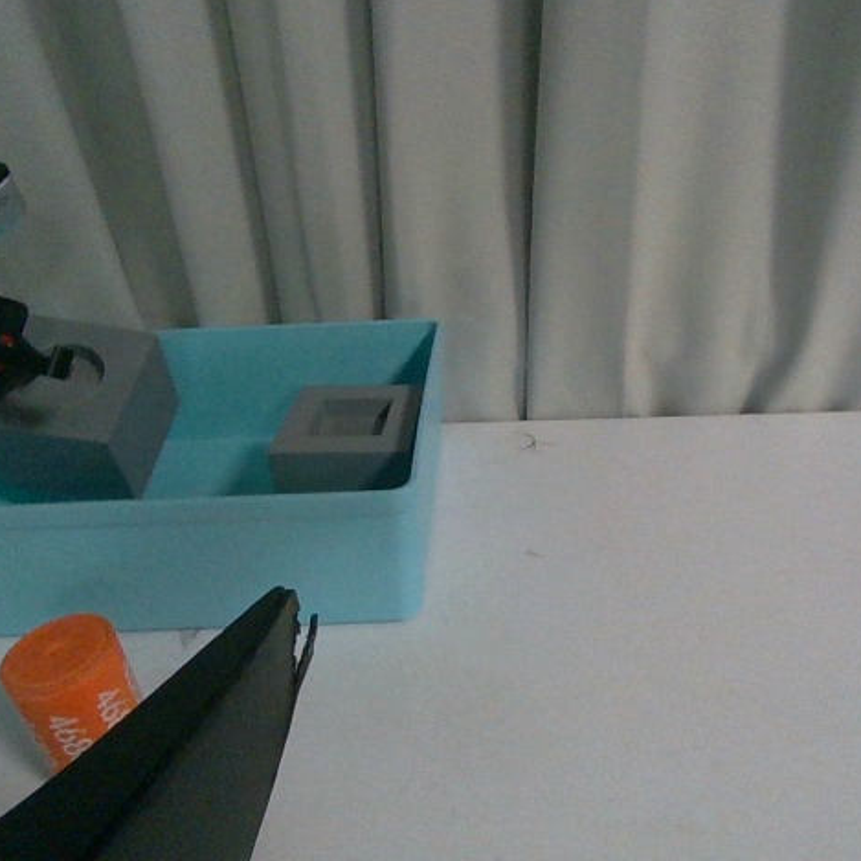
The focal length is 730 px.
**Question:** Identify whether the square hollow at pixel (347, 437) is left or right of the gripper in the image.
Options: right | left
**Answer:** left

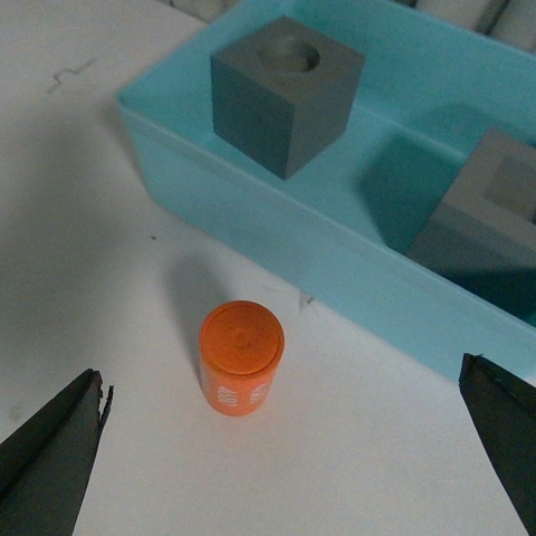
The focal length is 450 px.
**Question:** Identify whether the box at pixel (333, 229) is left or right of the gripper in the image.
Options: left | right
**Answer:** right

